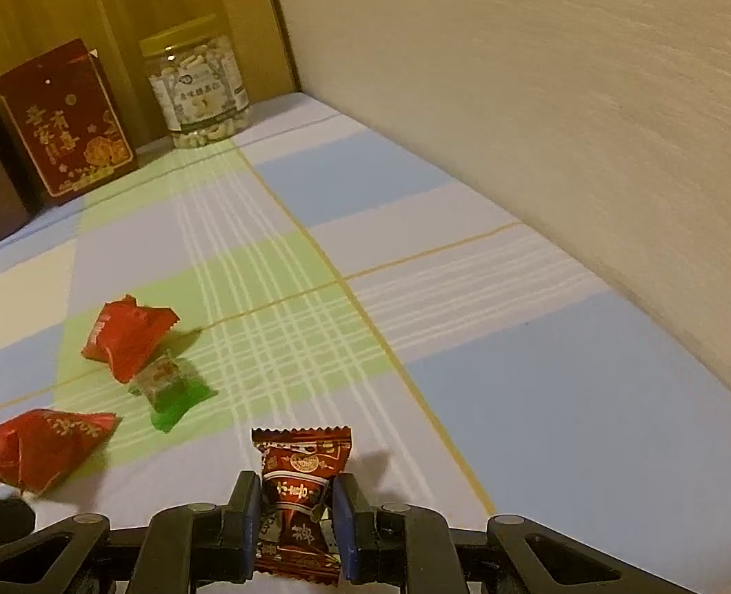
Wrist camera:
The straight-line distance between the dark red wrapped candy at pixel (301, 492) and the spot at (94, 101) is 505 mm.
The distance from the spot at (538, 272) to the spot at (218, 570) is 229 mm.
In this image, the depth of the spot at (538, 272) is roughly 267 mm.
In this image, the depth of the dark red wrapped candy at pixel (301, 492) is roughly 135 mm.
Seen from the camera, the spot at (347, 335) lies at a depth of 251 mm.
